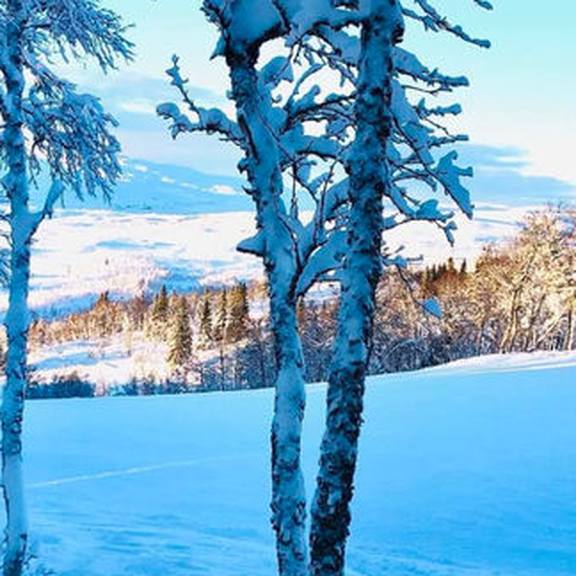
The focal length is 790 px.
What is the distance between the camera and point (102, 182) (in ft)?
36.4

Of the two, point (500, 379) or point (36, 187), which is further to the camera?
point (500, 379)

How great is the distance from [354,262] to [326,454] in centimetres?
93

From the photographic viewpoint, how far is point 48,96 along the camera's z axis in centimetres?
1079

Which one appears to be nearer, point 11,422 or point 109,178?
point 11,422

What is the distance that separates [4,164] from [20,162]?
50.2 inches

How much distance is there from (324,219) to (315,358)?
6192cm

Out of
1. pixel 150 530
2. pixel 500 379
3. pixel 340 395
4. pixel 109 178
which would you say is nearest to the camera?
pixel 340 395

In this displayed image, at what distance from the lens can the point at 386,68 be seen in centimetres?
384

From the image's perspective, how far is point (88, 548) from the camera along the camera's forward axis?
12898 mm

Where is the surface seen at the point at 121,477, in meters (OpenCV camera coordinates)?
(-4.03, 4.64, 19.45)

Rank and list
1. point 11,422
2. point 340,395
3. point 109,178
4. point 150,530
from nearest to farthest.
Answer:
point 340,395, point 11,422, point 109,178, point 150,530

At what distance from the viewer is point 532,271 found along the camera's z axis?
5204 centimetres

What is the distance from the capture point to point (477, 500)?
1416cm

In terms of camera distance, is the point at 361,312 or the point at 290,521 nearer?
the point at 361,312

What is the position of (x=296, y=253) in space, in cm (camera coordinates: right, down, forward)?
(6, -21, 491)

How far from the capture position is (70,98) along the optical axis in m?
10.5

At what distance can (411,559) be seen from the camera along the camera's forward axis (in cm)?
1128

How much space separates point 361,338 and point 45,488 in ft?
56.0

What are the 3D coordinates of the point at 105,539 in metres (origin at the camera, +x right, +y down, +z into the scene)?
(-3.10, 4.32, 13.58)

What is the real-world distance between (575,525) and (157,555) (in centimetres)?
663

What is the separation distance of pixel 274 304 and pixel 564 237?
49257 mm

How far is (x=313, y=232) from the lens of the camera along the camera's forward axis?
16.2ft
